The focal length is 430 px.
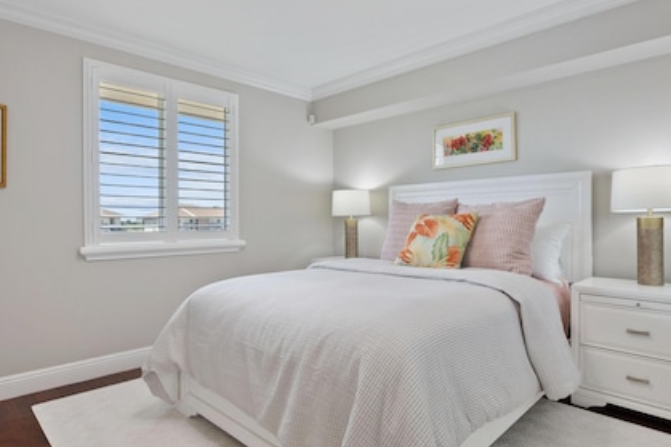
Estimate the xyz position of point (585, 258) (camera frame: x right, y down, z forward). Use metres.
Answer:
(1.64, 0.23, 2.81)

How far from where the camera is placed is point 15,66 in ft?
8.74

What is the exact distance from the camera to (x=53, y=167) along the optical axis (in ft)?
9.22

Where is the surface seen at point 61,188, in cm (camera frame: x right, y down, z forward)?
(-179, -23, 284)

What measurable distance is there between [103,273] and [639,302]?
3.28 metres

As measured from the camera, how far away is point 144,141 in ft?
10.6

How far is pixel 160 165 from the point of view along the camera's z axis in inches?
130

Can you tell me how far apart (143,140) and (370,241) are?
222 centimetres

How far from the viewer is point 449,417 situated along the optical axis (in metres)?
1.41

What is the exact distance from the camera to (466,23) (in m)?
2.85

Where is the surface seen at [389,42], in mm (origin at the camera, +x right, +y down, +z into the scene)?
(399, -1317, 3153)

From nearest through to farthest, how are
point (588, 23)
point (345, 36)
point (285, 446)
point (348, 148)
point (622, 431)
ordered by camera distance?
point (285, 446)
point (622, 431)
point (588, 23)
point (345, 36)
point (348, 148)

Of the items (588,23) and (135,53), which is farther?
(135,53)

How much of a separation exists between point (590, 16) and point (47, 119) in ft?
11.2

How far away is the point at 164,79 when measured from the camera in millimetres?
3322

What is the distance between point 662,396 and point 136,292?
10.8ft

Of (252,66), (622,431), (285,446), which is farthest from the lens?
(252,66)

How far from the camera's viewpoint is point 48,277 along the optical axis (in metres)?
2.78

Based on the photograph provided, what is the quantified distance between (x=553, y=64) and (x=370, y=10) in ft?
3.97

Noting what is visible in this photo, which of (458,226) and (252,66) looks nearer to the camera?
(458,226)

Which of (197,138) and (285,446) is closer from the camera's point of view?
(285,446)

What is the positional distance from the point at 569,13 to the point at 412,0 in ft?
3.14

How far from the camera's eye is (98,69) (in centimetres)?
300
